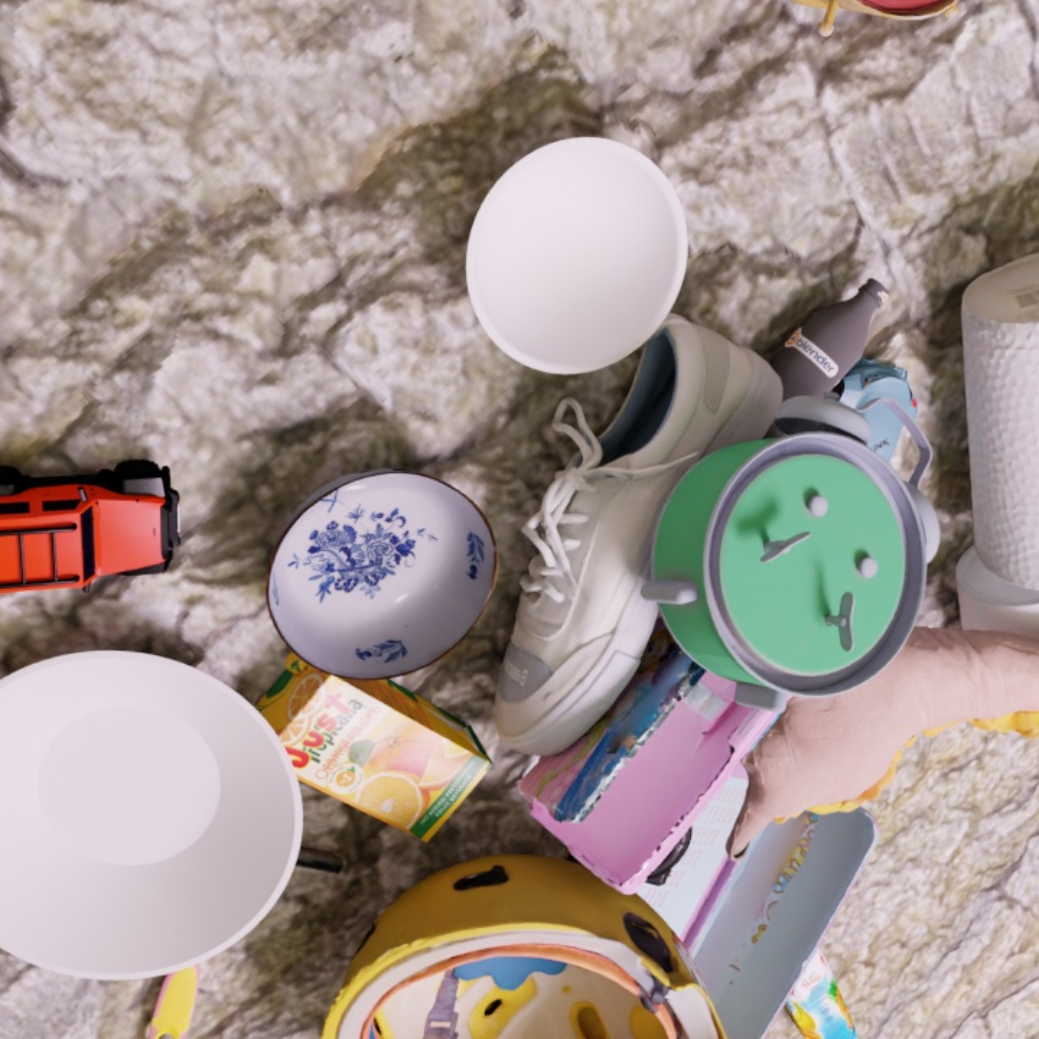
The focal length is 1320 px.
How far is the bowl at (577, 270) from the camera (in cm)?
63.0
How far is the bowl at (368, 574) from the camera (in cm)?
65.8
